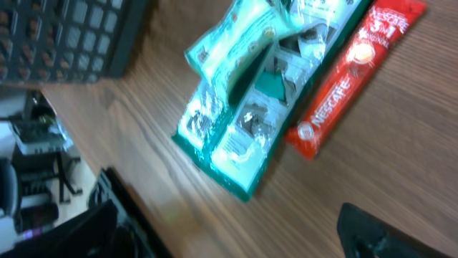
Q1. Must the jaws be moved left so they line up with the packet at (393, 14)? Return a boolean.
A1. false

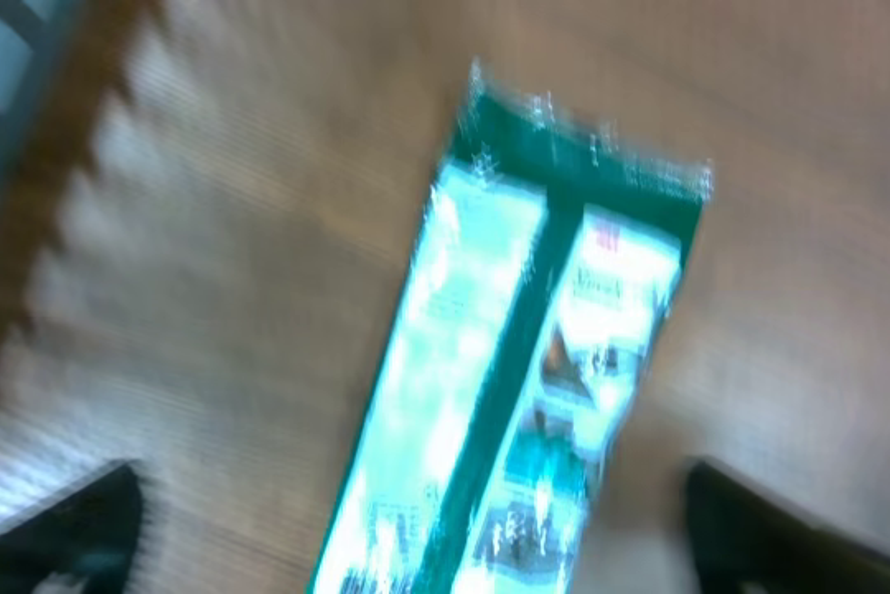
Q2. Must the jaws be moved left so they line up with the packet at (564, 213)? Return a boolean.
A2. false

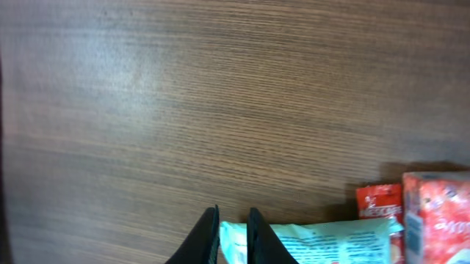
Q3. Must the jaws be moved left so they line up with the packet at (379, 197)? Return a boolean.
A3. false

